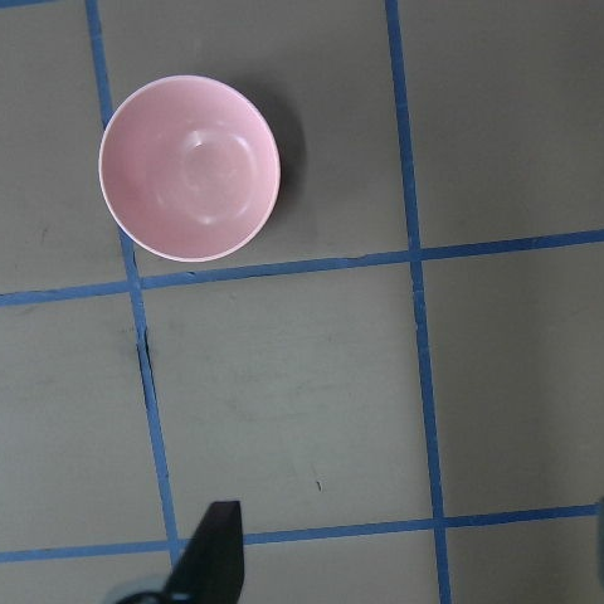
Input: The pink bowl — how wide is it in reality?
a. 63 millimetres
b. 133 millimetres
c. 279 millimetres
Output: b
